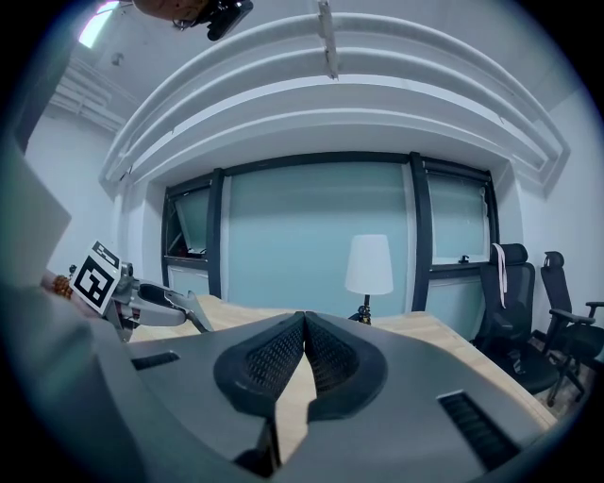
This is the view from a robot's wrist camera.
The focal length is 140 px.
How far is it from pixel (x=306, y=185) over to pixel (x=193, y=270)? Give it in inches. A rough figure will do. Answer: Straight-line distance, pixel (x=306, y=185) to pixel (x=193, y=270): 54 inches.
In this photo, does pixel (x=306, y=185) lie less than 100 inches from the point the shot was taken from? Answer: Yes.
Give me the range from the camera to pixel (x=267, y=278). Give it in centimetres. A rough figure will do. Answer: Seen from the camera, pixel (x=267, y=278) lies at a depth of 112 centimetres.
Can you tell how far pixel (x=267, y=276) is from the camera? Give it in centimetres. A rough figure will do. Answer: From the lens, pixel (x=267, y=276) is about 112 centimetres away.
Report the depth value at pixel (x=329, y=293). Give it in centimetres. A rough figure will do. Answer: Pixel (x=329, y=293) has a depth from the camera of 102 centimetres.
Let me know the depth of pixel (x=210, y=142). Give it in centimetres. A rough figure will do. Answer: The distance between the lens and pixel (x=210, y=142) is 88 centimetres.
